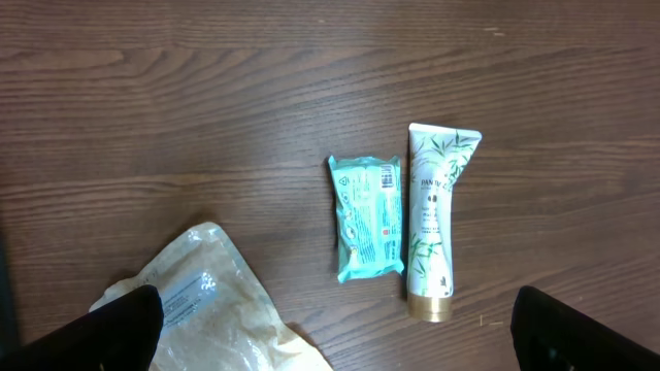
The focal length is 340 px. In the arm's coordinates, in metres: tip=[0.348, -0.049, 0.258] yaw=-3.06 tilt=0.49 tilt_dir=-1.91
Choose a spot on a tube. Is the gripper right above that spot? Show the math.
Tube: pixel (443, 145)
Where the gripper would land: (277, 214)
Offset right in the image ~ 0.174 m
Offset up in the image ~ 0.076 m
Image right, in the arm's axes = (cos(yaw), sin(yaw)) = (cos(-3.06), sin(-3.06)) = (-0.997, -0.082)
Image up, in the arm's axes = (-sin(yaw), cos(yaw)) = (0.082, -0.997)
Move = offset right * image right + offset up * image up = 0.174 * (-0.997, -0.082) + 0.076 * (0.082, -0.997) = (-0.167, -0.090) m
Goal = tip + move = (0.348, -0.049) + (-0.167, -0.090) = (0.181, -0.139) m
Length of the move = sqrt((-0.167)**2 + (-0.090)**2) = 0.190 m
Lined up (within 0.02 m)? 0.190 >= 0.02, so no
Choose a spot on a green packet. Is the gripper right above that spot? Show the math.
Green packet: pixel (365, 175)
Where the gripper would land: (277, 214)
Offset right in the image ~ 0.088 m
Offset up in the image ~ 0.042 m
Image right, in the arm's axes = (cos(yaw), sin(yaw)) = (cos(-3.06), sin(-3.06)) = (-0.997, -0.082)
Image up, in the arm's axes = (-sin(yaw), cos(yaw)) = (0.082, -0.997)
Move = offset right * image right + offset up * image up = 0.088 * (-0.997, -0.082) + 0.042 * (0.082, -0.997) = (-0.084, -0.049) m
Goal = tip + move = (0.348, -0.049) + (-0.084, -0.049) = (0.264, -0.098) m
Length of the move = sqrt((-0.084)**2 + (-0.049)**2) = 0.097 m
Lined up (within 0.02 m)? 0.097 >= 0.02, so no
